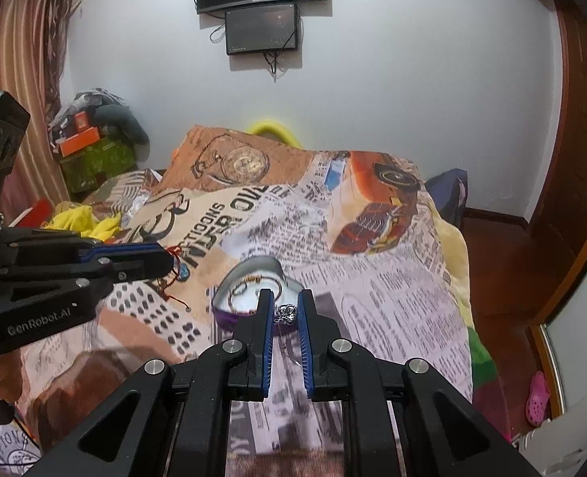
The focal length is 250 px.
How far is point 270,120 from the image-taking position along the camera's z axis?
1.341 meters

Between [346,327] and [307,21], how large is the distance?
1.430 m

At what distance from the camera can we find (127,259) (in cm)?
12.1

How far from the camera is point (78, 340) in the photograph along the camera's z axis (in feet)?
0.574

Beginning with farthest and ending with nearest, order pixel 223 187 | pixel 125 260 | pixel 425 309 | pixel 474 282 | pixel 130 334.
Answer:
pixel 474 282, pixel 223 187, pixel 425 309, pixel 130 334, pixel 125 260

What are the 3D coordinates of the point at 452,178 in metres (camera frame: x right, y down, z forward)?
(0.893, -0.331, 1.166)

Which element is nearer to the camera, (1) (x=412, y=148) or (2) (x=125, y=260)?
(2) (x=125, y=260)

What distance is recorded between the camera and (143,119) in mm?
1378

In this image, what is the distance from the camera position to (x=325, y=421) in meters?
0.164

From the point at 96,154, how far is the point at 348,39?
1.625 m

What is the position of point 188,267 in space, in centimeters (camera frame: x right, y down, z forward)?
(-13.9, 3.9, 30.9)

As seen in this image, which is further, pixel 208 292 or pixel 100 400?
pixel 208 292

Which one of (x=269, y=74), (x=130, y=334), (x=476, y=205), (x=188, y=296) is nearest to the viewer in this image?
(x=130, y=334)

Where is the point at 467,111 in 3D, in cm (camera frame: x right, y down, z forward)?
(106.0, -75.1, 109.1)

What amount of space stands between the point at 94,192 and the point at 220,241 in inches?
43.25

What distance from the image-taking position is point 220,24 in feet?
3.248

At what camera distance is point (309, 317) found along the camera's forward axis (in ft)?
0.315

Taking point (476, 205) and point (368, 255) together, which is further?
point (476, 205)

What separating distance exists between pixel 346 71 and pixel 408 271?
123.5 centimetres

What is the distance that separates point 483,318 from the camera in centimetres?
88.9

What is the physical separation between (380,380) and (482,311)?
4.191ft

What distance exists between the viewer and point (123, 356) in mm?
178

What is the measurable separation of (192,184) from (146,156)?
137.1 cm
